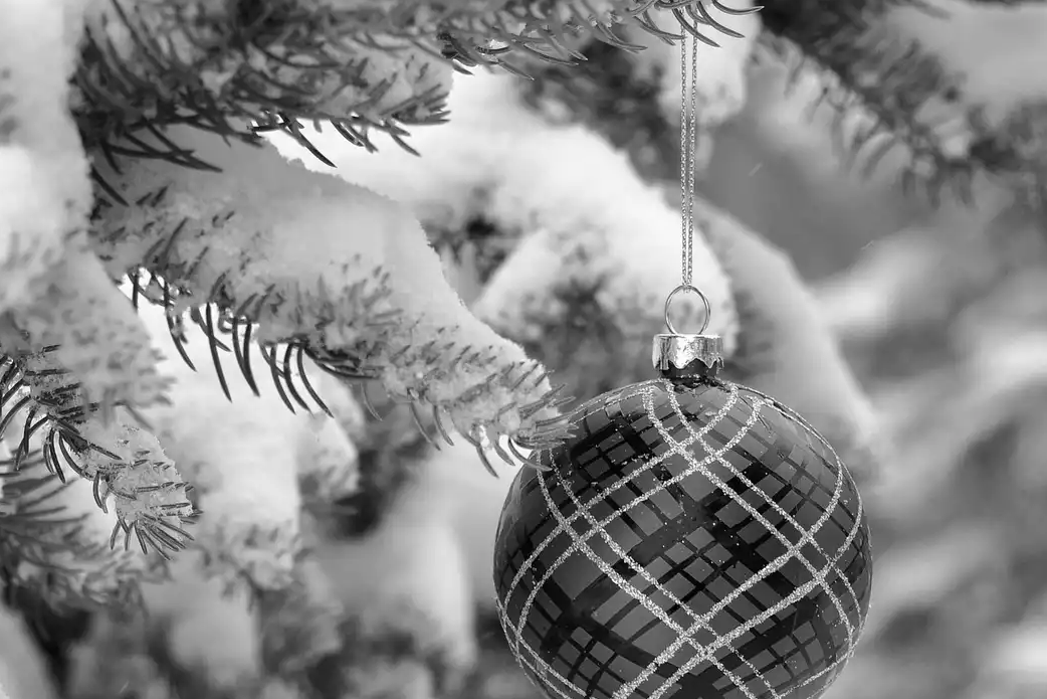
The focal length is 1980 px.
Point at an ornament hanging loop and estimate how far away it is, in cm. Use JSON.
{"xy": [680, 339], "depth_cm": 43.4}
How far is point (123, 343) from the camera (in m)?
0.30
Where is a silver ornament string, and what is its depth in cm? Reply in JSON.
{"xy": [689, 178], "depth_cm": 44.2}
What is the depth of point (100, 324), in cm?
29.8
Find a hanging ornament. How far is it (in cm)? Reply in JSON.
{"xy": [684, 547], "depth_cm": 39.9}
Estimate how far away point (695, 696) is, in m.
0.41
